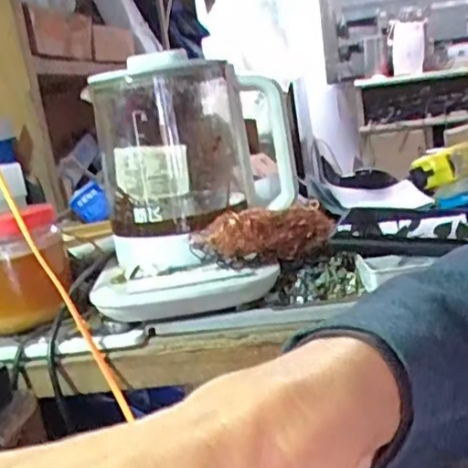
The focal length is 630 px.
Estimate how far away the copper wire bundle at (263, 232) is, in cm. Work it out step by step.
Edges: (190, 240), (335, 225)
Physical size ≈ 13.1 cm
Apparent size = √((335 - 190)² + (240 - 225)²) = 146 px
Distance = focal length · physical size / apparent size = 630 · 13.1 / 146 = 56.5 cm
